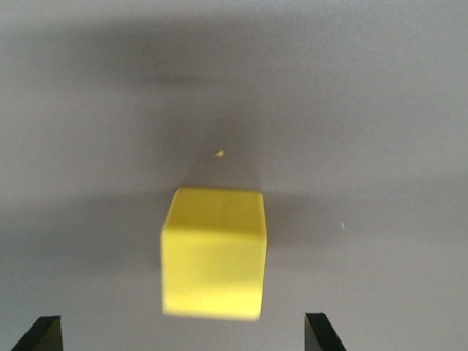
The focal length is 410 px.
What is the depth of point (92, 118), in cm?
21.8
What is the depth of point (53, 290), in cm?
26.6
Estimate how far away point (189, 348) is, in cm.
27.6
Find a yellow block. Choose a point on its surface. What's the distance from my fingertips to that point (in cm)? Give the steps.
Where the fingertips would meet: pixel (183, 321), depth: about 16.4 cm
Yellow block: pixel (214, 253), depth: about 18.1 cm
Ahead = object depth - fingertip depth = 18.1 - 16.4 = 1.7 cm
Right of the fingertips: about 1.3 cm
Down from the fingertips: about -2.4 cm
Straight-line distance = sqrt(ahead^2 + right^2 + down^2) = sqrt(1.7^2 + 1.3^2 + (-2.4)^2) = 3.2 cm
